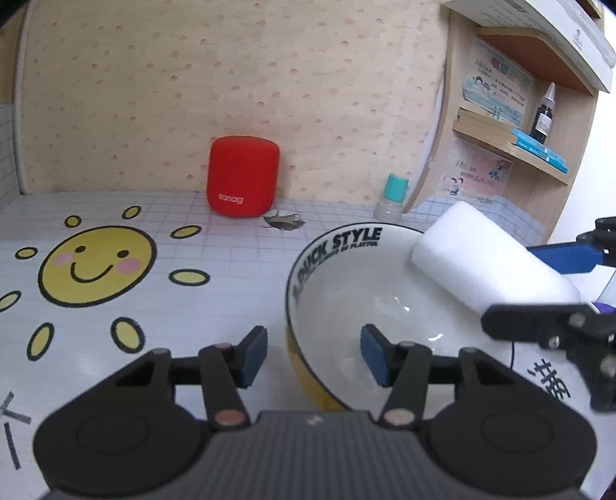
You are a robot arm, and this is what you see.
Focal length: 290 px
The segment joining the sun sticker at (98, 265) and the sponge at (489, 265) has a length of 10.6 in.
In camera coordinates, the gridded tabletop at (216, 246) has a depth of 9.6 in.
Of the sponge at (489, 265) and the red speaker at (243, 177), the camera is farther from the red speaker.
The distance from the point at (331, 445) to the red speaker at (243, 177) is 10.3 in.
Between the sun sticker at (98, 265) and the point at (424, 477), the one more in the foreground is the point at (424, 477).
Taking the point at (331, 445) as the reference, the point at (208, 239) is farther away by 8.1 in.
Of the pair the point at (420, 356) and the point at (203, 446), the one farther out is the point at (420, 356).
The range from the camera to the point at (244, 70) is 10.1 in.
